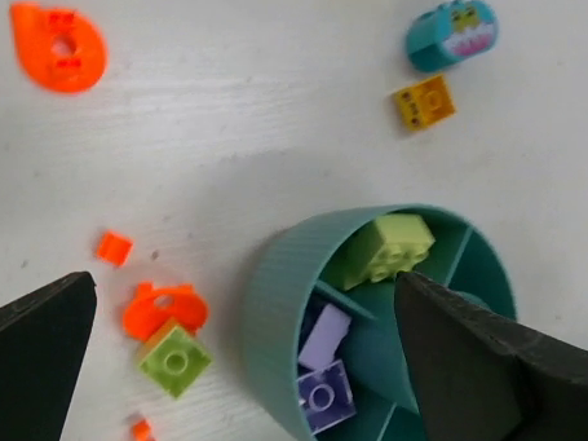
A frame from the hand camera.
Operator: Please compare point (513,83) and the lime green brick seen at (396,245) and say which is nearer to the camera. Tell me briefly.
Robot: The lime green brick seen at (396,245).
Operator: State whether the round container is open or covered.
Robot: Open
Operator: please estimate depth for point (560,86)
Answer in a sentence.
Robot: I'd estimate 46.8 centimeters.
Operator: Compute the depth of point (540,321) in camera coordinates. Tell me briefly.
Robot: 45.1 centimeters, roughly.
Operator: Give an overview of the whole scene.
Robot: A round teal container with divided compartments sits on a pale surface, holding purple and lime green toy bricks. Orange, green, yellow and teal toy pieces are scattered around it. Two dark gripper fingers reach in from the left and right edges.
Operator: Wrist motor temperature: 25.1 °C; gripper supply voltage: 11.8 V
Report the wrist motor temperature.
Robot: The wrist motor temperature is 25.1 °C.
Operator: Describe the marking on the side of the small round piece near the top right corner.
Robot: A pink and white mouth-like pattern
